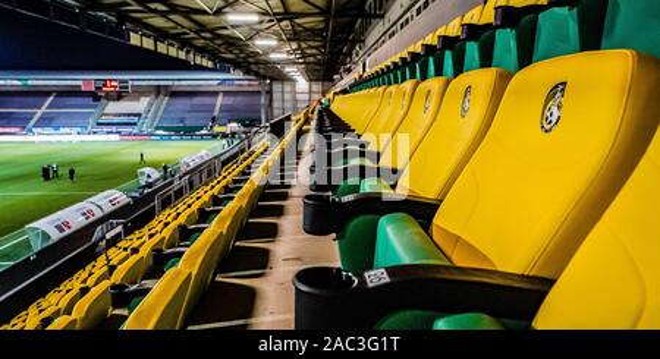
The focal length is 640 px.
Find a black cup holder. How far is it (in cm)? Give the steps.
Pixel: (323, 298)
Edge pixels: (295, 326), (348, 273)
Span in pixels = sqrt((348 - 295)^2 + (326 - 273)^2) = 75 px
Actual span: about 11.4 cm
Distance from the camera = focal length * actual span / span in pixels = 640 * 11.4 / 75 = 97.3 cm
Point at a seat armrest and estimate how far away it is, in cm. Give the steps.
Pixel: (411, 292)
Edge pixels: (297, 298), (549, 289)
Span in pixels = sqrt((549 - 297)^2 + (298 - 289)^2) = 252 px
Actual span: about 39.8 cm
Distance from the camera = focal length * actual span / span in pixels = 640 * 39.8 / 252 = 101.1 cm
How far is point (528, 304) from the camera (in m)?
1.023
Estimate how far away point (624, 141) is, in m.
0.996
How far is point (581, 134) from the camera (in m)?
1.049
